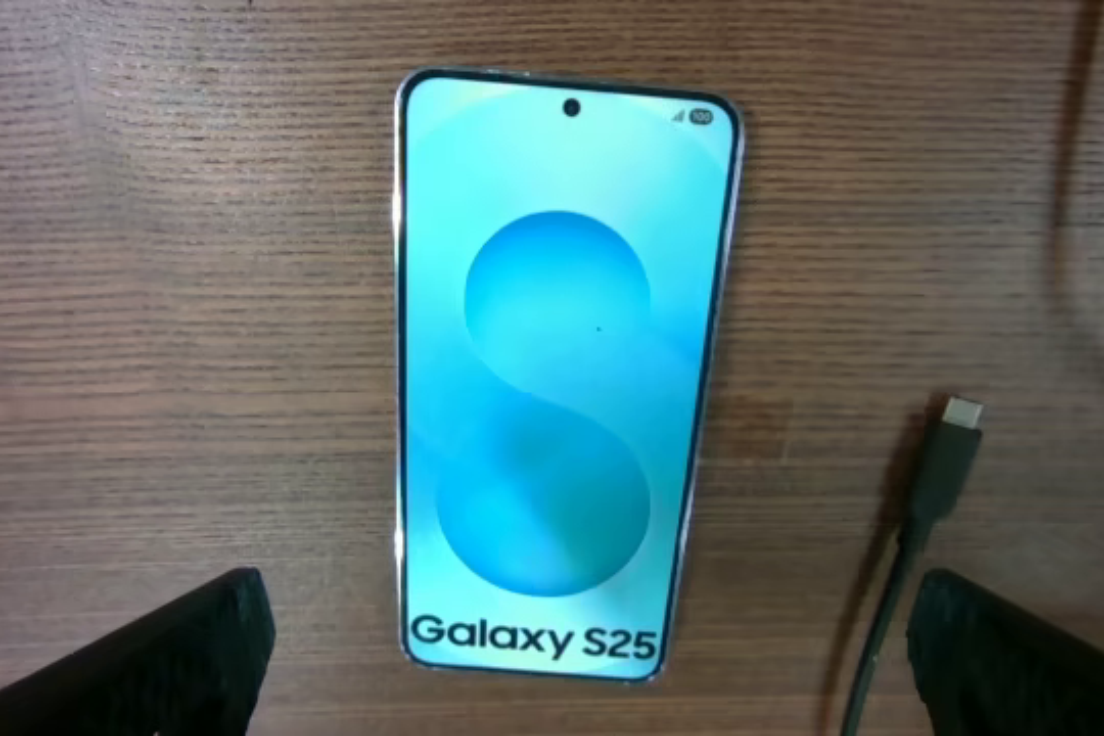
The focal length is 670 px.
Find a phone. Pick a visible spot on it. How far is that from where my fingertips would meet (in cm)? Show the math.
Where the fingertips would meet: at (591, 605), depth ≈ 9.5 cm
Phone: at (567, 191), depth ≈ 13.9 cm
Forward = object depth - fingertip depth = 13.9 - 9.5 = 4.4 cm
Right of the fingertips ≈ -0.5 cm
Down from the fingertips ≈ -7.1 cm
Total distance = sqrt(forward^2 + right^2 + down^2) = sqrt(4.4^2 + (-0.5)^2 + (-7.1)^2) = 8.4 cm
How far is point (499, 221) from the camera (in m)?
0.141
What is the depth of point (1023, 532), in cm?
17.7
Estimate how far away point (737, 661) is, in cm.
18.7
